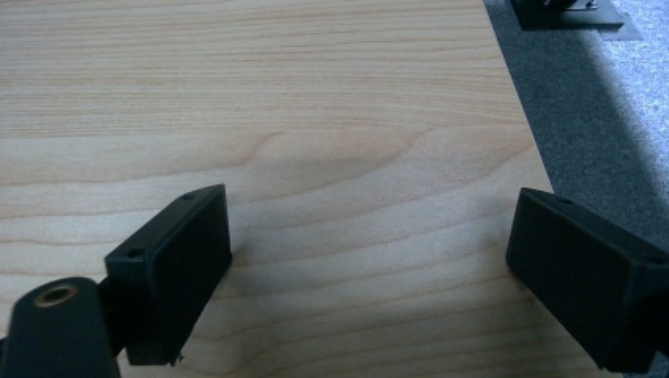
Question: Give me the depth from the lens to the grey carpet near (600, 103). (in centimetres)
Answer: The grey carpet near (600, 103) sits about 95.5 cm away.

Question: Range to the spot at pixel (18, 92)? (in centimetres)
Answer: Close to 13.2 cm.

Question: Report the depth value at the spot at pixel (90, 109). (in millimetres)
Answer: Approximately 128 mm.

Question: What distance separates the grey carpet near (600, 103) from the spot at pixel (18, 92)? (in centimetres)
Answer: It comes to 121.5 cm.

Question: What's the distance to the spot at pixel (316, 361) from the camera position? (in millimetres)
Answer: About 92 mm.

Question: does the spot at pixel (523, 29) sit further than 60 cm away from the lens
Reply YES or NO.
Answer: YES

